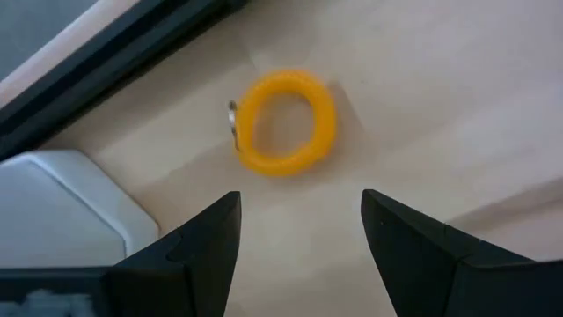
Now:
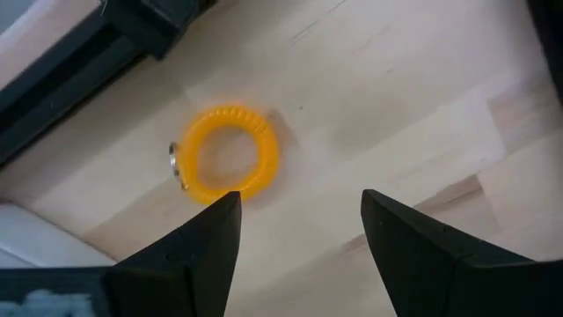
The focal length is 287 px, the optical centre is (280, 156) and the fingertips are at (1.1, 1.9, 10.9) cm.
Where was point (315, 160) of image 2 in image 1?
[373, 139]
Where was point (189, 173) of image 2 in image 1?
[244, 136]
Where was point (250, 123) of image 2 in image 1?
[310, 91]
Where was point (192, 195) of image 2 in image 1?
[244, 158]
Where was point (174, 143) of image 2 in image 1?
[234, 102]
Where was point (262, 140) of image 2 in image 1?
[320, 110]
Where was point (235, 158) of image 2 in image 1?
[291, 126]
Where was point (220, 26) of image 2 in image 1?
out of view
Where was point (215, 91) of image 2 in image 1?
[280, 57]
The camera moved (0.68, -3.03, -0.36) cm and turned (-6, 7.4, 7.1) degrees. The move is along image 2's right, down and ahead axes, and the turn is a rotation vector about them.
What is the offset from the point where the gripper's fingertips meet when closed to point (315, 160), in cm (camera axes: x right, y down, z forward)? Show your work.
In image 1: (373, 139)
Lens distortion: small
Without the rotation = (373, 139) rotated by (6, -7.4, -7.1) degrees = (330, 101)
Parallax in y = 101 - 160 = -59 px
Pixels from centre = 101 - 156 = -55 px
Depth = (focal length * move down - pixels from centre * move ahead) / parallax = (287 * (-3.03) - (-55) * (-0.36)) / (-59) = (-869.61 - 19.8) / (-59) = -889.41 / (-59) = 15.1 cm
Right of the camera = (x - centre x) * depth / focal length = (315 - 280) * 15.1 / 287 = 1.8 cm
Down from the camera = (y - centre y) * depth / focal length = (160 - 156) * 15.1 / 287 = 0.2 cm
Offset = (right, down, depth) - fingertips = (1.8, 0.2, 15.1) - (1.1, 1.9, 10.9) = (0.7, -1.7, 4.2) cm
Between the fingers? no
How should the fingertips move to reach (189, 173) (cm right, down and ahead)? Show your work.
In image 1: (244, 136)
Lens distortion: small
Without the rotation = (244, 136) rotated by (6, -7.4, -7.1) degrees = (201, 112)
Parallax in y = 112 - 173 = -61 px
Pixels from centre = 112 - 156 = -44 px
Depth = (focal length * move down - pixels from centre * move ahead) / parallax = (287 * (-3.03) - (-44) * (-0.36)) / (-61) = (-869.61 - 15.84) / (-61) = -885.45 / (-61) = 14.5 cm
Right of the camera = (x - centre x) * depth / focal length = (189 - 280) * 14.5 / 287 = -4.6 cm
Down from the camera = (y - centre y) * depth / focal length = (173 - 156) * 14.5 / 287 = 0.9 cm
Offset = (right, down, depth) - fingertips = (-4.6, 0.9, 14.5) - (1.1, 1.9, 10.9) = (-5.7, -1.0, 3.6) cm
Between the fingers? no
